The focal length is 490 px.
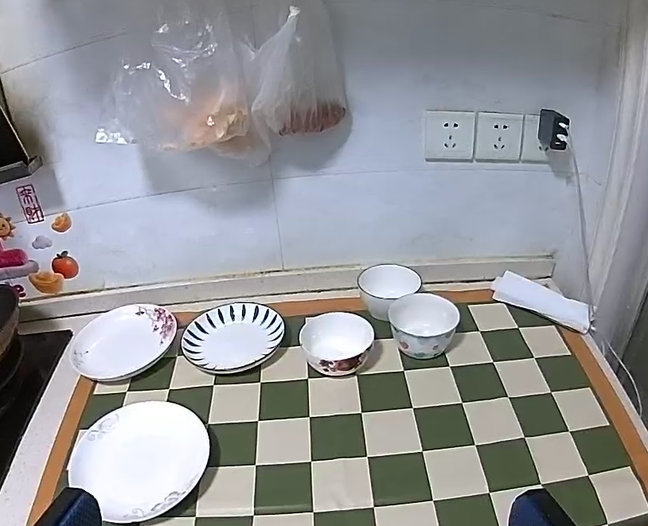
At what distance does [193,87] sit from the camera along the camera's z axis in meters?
0.623

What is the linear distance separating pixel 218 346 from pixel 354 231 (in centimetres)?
32.0

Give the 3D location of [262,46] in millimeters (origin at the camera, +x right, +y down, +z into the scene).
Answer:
(-78, -292, 611)

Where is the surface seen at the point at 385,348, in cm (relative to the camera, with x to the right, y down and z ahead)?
(10.2, 13.8, 79.9)

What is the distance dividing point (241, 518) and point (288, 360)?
11.56 inches

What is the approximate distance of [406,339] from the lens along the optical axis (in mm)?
745

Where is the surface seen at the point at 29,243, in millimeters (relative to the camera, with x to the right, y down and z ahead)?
(-589, -62, 874)

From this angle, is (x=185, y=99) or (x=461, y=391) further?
(x=461, y=391)

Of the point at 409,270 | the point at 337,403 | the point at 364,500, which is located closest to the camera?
the point at 364,500

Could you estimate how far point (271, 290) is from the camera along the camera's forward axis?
3.102 feet

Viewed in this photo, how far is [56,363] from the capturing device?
2.685 feet

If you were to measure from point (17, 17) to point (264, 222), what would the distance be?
58.9 centimetres

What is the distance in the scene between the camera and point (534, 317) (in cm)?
84.5

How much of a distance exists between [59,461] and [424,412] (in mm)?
554

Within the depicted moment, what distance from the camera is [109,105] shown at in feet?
2.134

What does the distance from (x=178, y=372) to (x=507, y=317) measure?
58.3 cm

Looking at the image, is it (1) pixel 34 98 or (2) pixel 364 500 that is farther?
(1) pixel 34 98

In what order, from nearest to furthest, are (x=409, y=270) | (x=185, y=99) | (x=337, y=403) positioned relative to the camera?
(x=185, y=99), (x=337, y=403), (x=409, y=270)

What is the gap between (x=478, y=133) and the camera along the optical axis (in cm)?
80.5

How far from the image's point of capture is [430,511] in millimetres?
534

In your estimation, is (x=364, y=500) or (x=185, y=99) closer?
(x=364, y=500)

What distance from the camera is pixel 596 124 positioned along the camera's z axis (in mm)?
788

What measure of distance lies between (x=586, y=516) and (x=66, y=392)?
83.0cm
